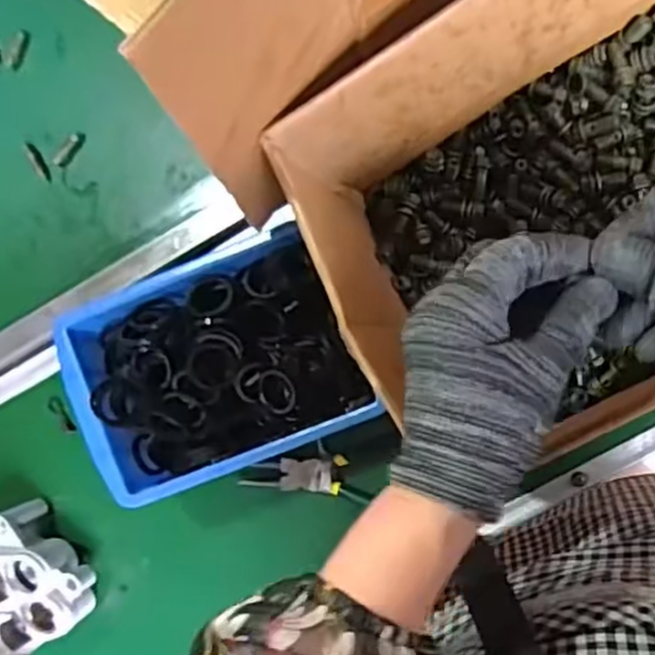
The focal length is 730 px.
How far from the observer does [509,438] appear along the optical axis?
0.284 meters

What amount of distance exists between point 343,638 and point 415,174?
1.037ft

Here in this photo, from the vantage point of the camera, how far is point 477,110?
0.464 metres

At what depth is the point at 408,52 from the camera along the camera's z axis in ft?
1.274

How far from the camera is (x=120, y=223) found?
0.597m

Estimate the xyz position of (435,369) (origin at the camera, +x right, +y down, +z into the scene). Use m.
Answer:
(0.046, 0.018, 0.293)

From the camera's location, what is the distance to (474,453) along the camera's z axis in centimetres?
28.3

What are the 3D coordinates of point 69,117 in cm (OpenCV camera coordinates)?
(-17.1, -14.5, 60.6)

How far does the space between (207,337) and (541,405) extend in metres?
0.282

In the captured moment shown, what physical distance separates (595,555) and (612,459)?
0.070 meters

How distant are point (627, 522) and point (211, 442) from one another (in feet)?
1.041

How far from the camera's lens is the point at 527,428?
28.7 cm

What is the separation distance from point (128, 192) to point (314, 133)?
9.04 inches

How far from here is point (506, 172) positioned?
0.481 metres

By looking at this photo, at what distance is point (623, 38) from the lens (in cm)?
44.2

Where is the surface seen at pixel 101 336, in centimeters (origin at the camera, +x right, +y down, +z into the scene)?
(-14.6, 1.1, 56.2)

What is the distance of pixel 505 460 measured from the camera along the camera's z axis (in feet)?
0.929
